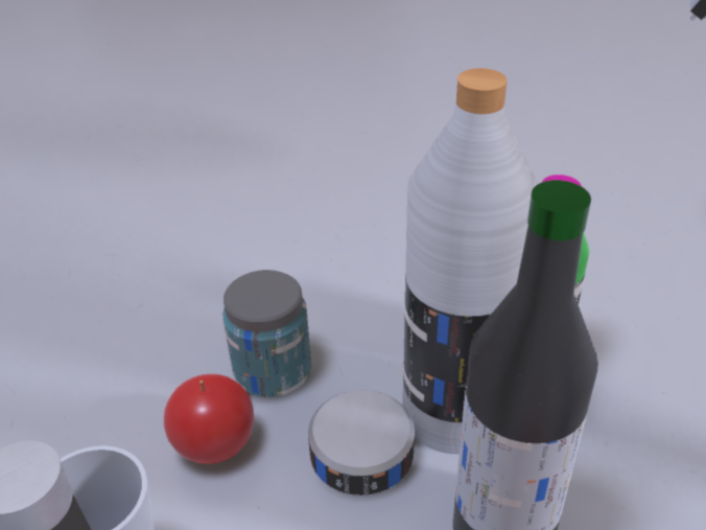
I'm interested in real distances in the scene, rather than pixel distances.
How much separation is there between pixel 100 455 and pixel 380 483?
20.8cm

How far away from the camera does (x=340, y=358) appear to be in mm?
726

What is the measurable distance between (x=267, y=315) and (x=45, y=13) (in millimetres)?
1023

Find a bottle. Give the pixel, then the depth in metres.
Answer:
(460, 251), 0.506 metres

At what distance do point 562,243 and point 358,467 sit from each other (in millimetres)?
274

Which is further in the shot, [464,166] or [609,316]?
[609,316]

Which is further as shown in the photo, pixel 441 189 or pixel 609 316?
pixel 609 316

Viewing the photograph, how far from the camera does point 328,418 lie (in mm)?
626

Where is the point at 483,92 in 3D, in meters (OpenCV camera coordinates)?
(0.077, -0.103, 0.464)

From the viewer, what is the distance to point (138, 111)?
1.11m

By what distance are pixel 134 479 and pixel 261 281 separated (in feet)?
0.67

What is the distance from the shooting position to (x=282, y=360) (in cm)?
65.9

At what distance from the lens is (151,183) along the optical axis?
3.158 ft

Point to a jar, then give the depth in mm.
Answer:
[267,332], 640 mm

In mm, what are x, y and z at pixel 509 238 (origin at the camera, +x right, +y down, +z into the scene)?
(101, -17, 503)

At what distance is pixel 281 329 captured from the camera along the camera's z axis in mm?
643

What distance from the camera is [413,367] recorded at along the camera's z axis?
23.80 inches

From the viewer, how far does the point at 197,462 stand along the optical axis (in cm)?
61.9

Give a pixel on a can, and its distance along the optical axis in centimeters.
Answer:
(361, 442), 60.7 centimeters

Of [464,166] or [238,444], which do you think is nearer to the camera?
[464,166]
